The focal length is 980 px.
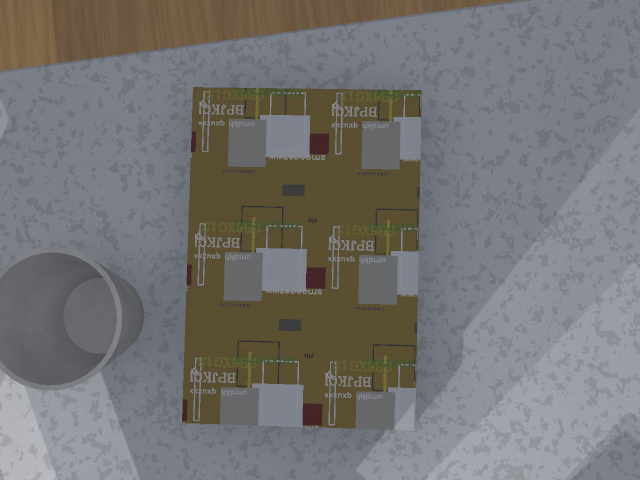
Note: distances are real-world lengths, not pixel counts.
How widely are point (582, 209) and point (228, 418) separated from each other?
267 mm

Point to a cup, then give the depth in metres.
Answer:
(63,318), 0.655 metres

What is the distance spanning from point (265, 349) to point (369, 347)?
66 mm

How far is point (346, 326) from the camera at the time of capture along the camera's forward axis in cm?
62.3

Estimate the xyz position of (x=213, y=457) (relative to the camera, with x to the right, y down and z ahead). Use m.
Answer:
(-0.070, 0.143, 0.649)

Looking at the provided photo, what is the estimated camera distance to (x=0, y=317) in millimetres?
571

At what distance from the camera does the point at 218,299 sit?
0.629m

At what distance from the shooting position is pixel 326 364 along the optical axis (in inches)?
24.51

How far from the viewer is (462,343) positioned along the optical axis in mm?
645

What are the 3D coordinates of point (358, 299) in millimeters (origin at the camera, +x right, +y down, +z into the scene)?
(24, 38, 624)

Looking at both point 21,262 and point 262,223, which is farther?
point 262,223

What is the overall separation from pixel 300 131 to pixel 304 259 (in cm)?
8.2

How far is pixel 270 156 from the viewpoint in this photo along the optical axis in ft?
2.075

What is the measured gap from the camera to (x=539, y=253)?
64.6 centimetres

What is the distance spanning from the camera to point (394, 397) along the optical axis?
61.9 cm

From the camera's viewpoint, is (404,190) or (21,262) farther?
(404,190)

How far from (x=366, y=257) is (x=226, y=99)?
137 millimetres
